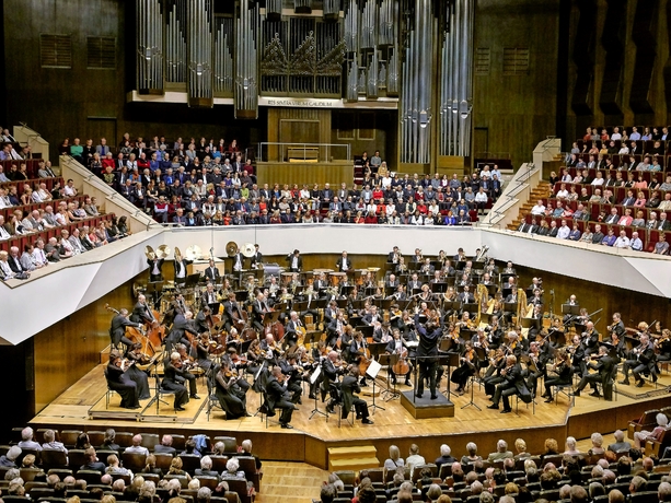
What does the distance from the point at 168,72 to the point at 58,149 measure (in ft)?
11.4

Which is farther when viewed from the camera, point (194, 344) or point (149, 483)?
point (194, 344)

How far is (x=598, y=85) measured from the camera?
23.0 metres

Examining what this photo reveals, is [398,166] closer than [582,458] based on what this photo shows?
No

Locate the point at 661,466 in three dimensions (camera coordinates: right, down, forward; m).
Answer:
(3.45, 2.27, 8.90)

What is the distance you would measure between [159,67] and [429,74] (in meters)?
7.21

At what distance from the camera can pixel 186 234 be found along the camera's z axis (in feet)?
62.9

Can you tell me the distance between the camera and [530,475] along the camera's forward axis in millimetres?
8282

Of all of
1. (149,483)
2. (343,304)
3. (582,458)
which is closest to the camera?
(149,483)

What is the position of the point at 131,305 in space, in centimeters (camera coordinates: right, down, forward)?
(-416, 111, 1735)

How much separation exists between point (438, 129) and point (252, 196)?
226 inches

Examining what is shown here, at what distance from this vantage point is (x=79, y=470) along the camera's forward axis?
8.85m

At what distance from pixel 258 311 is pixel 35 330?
4283 millimetres

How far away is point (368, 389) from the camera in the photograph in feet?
45.5

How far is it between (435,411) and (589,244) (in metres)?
6.72

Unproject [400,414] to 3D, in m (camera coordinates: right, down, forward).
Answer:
(0.96, 2.43, 12.58)

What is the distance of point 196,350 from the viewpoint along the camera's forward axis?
13168 millimetres

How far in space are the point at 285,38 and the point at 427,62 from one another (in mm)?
3901

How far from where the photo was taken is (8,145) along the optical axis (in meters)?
16.6

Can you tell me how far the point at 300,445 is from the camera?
11796 millimetres

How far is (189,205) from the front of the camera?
64.5 feet

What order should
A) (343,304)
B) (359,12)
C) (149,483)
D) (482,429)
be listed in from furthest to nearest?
1. (359,12)
2. (343,304)
3. (482,429)
4. (149,483)

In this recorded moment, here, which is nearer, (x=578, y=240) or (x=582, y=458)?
(x=582, y=458)
